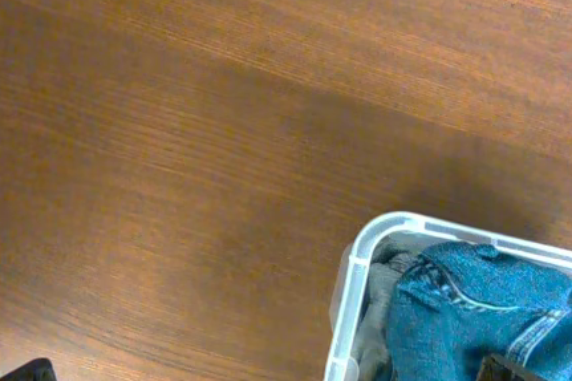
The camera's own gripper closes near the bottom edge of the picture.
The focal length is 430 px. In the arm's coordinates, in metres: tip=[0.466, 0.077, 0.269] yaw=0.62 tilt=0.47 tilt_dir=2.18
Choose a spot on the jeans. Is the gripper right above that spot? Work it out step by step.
Jeans: pixel (483, 304)
Going straight down, the gripper lands at: (268, 271)
Error right in the image: about 0.122 m
Error up in the image: about -0.007 m
Image right, in the arm's axes = (cos(yaw), sin(yaw)) = (cos(0.62), sin(0.62)) = (0.814, 0.581)
Image up, in the arm's axes = (-sin(yaw), cos(yaw)) = (-0.581, 0.814)
Move = error right * image right + error up * image up = 0.122 * (0.814, 0.581) + (-0.007) * (-0.581, 0.814) = (0.103, 0.065) m
Goal = tip + move = (0.466, 0.077) + (0.103, 0.065) = (0.569, 0.142) m
Distance to move = sqrt(0.103^2 + 0.065^2) = 0.122 m
Lined up (within 0.02 m)? 0.122 >= 0.02, so no
